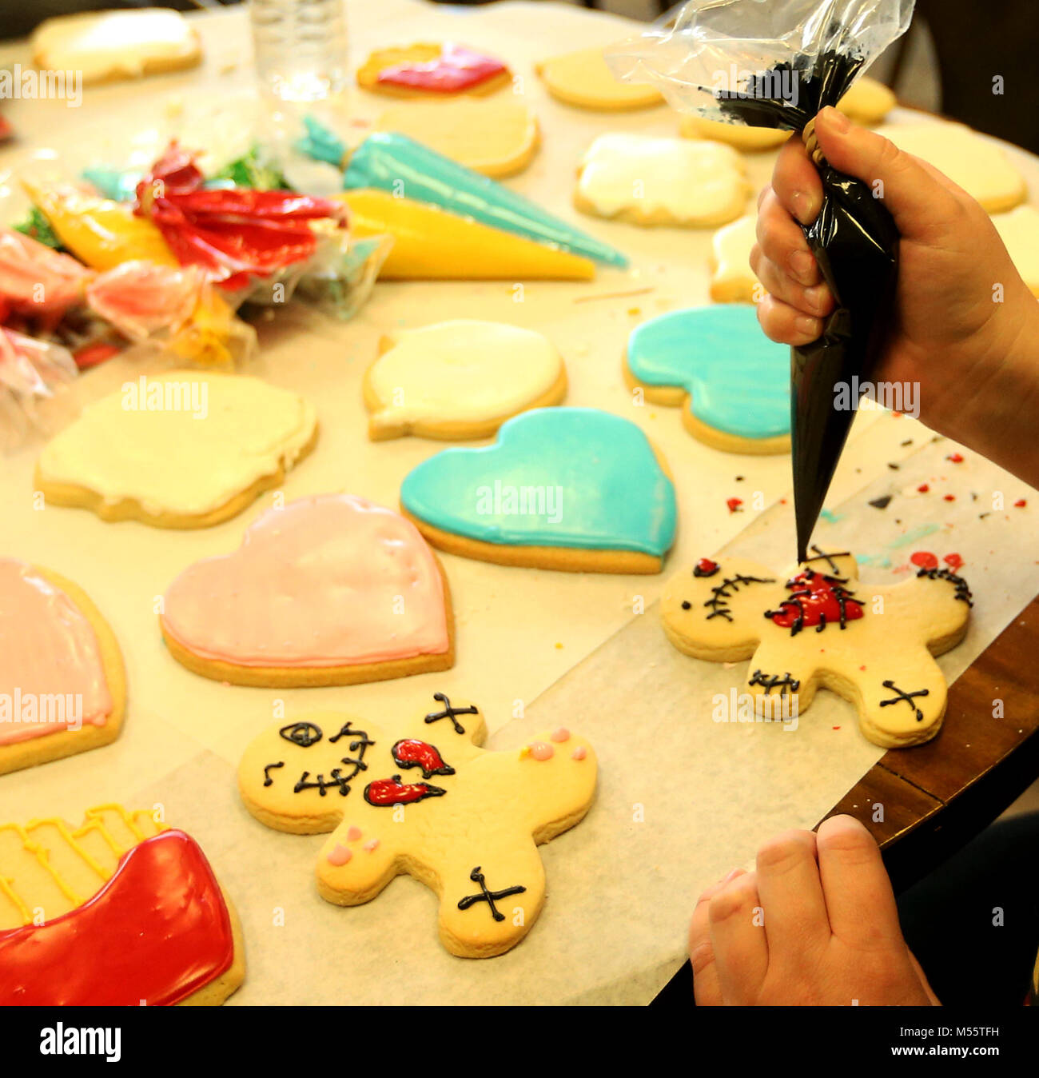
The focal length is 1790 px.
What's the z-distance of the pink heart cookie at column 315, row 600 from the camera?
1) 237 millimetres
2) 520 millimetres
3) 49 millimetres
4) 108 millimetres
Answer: 2)
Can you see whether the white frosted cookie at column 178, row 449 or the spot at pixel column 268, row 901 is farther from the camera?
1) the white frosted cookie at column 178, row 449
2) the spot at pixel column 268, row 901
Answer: 1)
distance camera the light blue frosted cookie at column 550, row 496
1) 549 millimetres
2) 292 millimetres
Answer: 1)
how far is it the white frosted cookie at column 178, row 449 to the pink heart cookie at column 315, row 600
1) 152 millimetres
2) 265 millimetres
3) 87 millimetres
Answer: 3)
